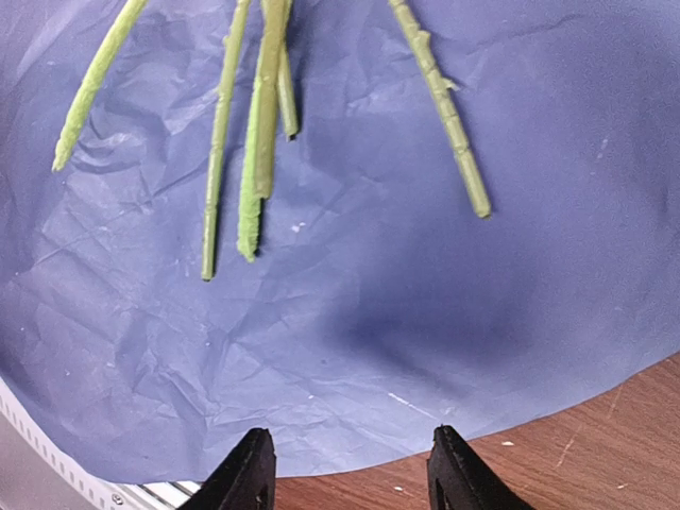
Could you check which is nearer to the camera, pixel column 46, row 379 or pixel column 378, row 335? Pixel column 378, row 335
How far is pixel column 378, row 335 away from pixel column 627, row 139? 4.7 in
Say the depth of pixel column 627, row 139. 4.0 in
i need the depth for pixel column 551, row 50 4.0 in
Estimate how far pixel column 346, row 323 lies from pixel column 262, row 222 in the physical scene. 1.9 in
